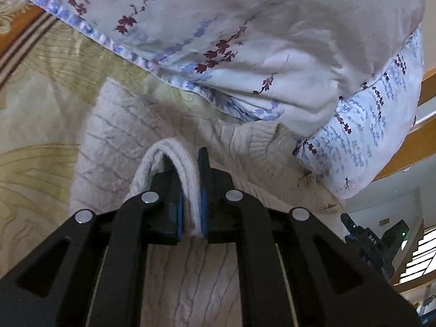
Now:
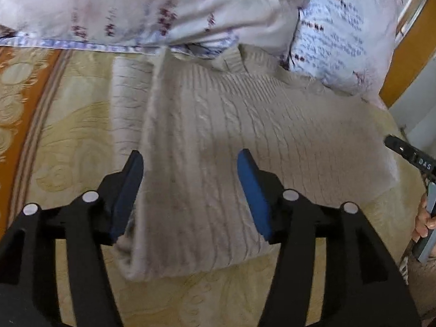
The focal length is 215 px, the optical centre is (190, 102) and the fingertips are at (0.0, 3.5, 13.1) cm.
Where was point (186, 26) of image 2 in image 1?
[234, 75]
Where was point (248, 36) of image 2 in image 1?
[290, 118]
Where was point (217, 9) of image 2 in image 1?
[281, 73]
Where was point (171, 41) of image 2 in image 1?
[204, 82]
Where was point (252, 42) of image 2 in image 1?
[289, 125]
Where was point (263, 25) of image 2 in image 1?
[310, 111]
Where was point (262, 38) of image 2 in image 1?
[301, 125]
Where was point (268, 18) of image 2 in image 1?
[320, 107]
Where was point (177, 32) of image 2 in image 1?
[219, 77]
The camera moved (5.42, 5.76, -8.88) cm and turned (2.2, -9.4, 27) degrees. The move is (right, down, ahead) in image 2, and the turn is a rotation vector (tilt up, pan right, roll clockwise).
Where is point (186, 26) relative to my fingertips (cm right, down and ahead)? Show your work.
Same point in image 1: (234, 75)
Lens distortion: small
Without the rotation = (234, 75) rotated by (-2.2, 9.4, -27) degrees = (254, 56)
Disparity in x = 254 − 186 = 68 px
Pixels from centre = 254 − 190 = 64 px
Depth = (focal length × move right − pixels from centre × move ahead) ÷ disparity = (215 × 5.42 − 64 × (-8.88)) ÷ 68 = (1165.3 − (-568.32)) ÷ 68 = 1733.62 ÷ 68 = 25.5 cm
Right of the camera ≈ -0.5 cm
Down from the camera ≈ -9.5 cm
Offset = (right, down, depth) − fingertips = (-0.5, -9.5, 25.5) − (0.0, 3.5, 13.1) = (-0.5, -13.0, 12.4) cm
Between the fingers? no
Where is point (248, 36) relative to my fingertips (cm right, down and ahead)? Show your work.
Same point in image 1: (290, 118)
Lens distortion: small
Without the rotation = (290, 118) rotated by (-2.2, 9.4, -27) degrees = (333, 67)
Disparity in x = 333 − 248 = 85 px
Pixels from centre = 333 − 190 = 143 px
Depth = (focal length × move right − pixels from centre × move ahead) ÷ disparity = (215 × 5.42 − 143 × (-8.88)) ÷ 85 = (1165.3 − (-1269.84)) ÷ 85 = 2435.14 ÷ 85 = 28.6 cm
Right of the camera ≈ 8.2 cm
Down from the camera ≈ -9.3 cm
Offset = (right, down, depth) − fingertips = (8.2, -9.3, 28.6) − (0.0, 3.5, 13.1) = (8.2, -12.8, 15.5) cm
Between the fingers? no
